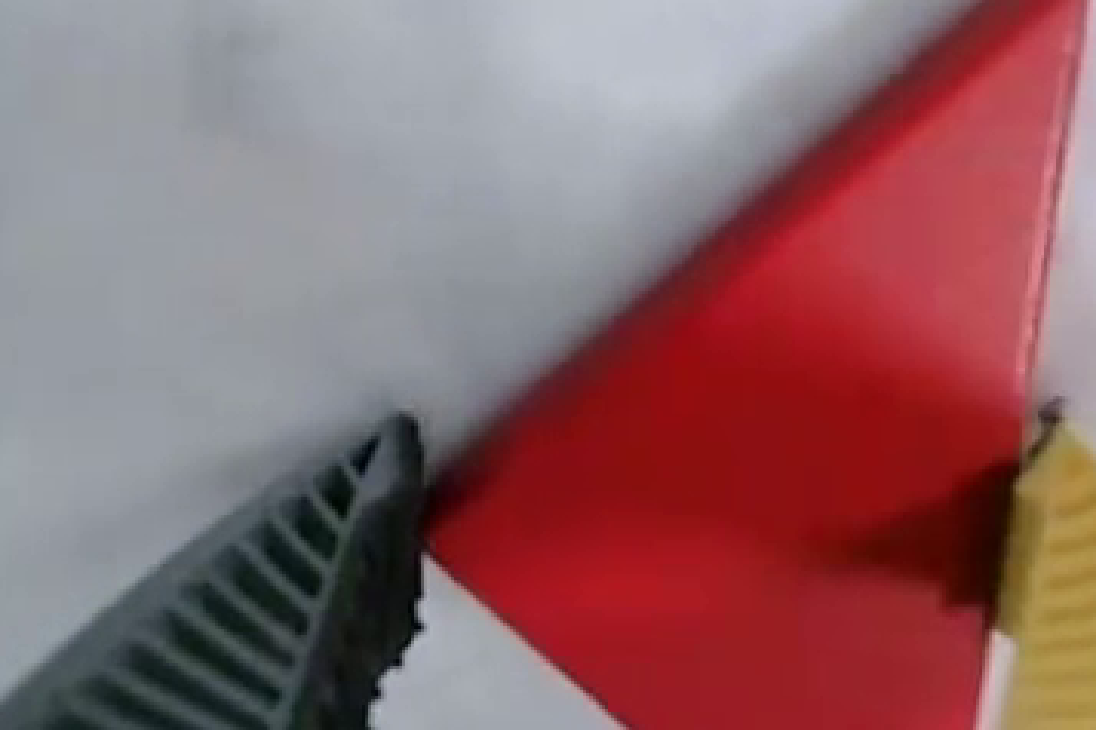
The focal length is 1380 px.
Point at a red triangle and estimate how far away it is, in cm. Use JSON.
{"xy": [738, 513], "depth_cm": 11.5}
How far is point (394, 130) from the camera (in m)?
0.111
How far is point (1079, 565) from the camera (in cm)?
10.3
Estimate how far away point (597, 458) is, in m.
0.114
